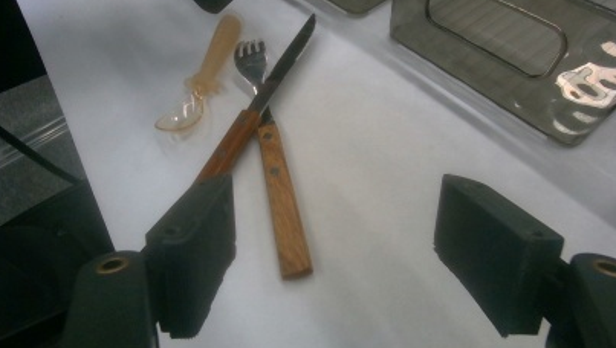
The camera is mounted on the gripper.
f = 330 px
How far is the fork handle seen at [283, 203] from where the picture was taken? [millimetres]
182 mm
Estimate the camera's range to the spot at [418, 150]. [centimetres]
20.4 cm
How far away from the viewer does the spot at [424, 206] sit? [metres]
0.185 m
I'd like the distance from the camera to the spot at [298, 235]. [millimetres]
172 mm
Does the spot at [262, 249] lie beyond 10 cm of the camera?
yes
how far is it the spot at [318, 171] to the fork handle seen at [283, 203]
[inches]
1.3 in
